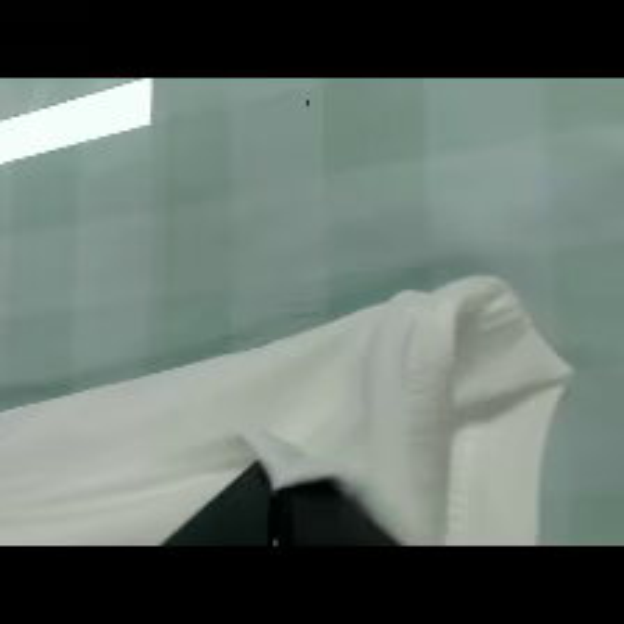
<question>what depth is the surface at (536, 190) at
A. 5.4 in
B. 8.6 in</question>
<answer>B</answer>
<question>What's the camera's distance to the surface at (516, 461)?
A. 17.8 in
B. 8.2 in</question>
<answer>B</answer>
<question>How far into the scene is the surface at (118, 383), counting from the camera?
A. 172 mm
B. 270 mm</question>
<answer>B</answer>
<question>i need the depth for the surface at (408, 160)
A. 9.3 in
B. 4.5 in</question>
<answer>A</answer>
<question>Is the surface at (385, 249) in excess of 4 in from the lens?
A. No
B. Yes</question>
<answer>B</answer>
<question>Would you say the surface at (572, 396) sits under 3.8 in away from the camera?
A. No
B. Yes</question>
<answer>A</answer>
